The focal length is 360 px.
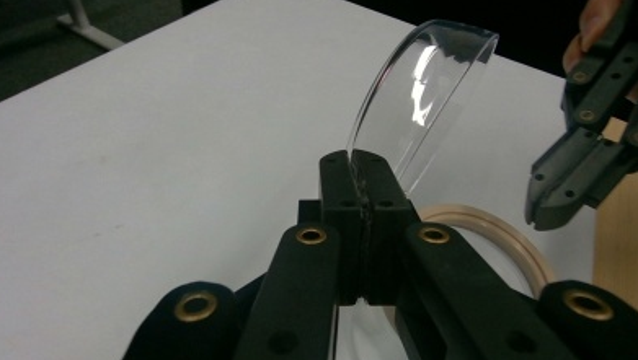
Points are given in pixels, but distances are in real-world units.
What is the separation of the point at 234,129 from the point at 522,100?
35.9 centimetres

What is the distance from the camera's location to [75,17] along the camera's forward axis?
1.566m

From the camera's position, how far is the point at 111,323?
211 millimetres

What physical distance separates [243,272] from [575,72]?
0.223 meters

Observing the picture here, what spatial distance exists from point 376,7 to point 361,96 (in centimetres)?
33.1

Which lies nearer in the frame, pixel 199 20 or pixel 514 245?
pixel 514 245

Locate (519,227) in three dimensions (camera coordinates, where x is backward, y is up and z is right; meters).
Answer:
(-0.301, -0.041, 0.174)

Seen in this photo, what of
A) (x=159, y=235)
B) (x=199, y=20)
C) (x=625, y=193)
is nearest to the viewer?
(x=159, y=235)

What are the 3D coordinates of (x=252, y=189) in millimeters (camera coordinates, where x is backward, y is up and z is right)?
(-293, -8, -55)

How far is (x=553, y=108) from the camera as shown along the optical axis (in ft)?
1.449

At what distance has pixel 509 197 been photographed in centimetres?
32.4

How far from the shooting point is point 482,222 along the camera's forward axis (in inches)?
7.13

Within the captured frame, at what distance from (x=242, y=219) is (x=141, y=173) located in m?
0.094

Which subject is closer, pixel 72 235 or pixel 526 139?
pixel 72 235

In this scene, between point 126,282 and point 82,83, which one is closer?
point 126,282

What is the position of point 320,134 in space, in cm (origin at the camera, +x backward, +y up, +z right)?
(-34.9, 4.5, 0.2)

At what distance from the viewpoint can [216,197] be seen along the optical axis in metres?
0.282

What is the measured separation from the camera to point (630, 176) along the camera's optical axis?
36.8cm

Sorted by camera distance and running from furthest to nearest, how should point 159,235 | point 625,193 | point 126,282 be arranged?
1. point 625,193
2. point 159,235
3. point 126,282

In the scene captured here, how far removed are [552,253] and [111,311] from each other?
12.94 inches

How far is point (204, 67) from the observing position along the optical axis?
39.9 centimetres

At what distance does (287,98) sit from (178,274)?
217 mm

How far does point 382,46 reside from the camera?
0.489 metres
